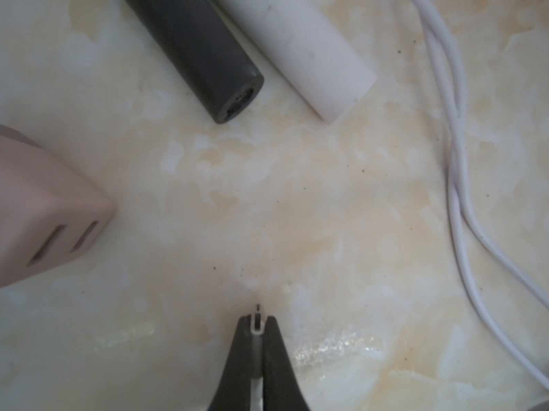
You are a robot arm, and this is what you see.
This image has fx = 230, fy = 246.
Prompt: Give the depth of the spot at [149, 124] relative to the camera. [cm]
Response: It's roughly 9.0 centimeters from the lens.

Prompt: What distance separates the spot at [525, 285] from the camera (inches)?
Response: The spot at [525, 285] sits about 5.2 inches away.

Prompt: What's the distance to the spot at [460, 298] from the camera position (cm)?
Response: That's 12.3 centimeters.

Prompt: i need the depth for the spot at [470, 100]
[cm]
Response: Roughly 12.7 centimeters.

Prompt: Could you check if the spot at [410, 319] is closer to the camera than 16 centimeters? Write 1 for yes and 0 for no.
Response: 1

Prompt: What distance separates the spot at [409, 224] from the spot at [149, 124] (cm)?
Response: They're about 12.5 centimeters apart.

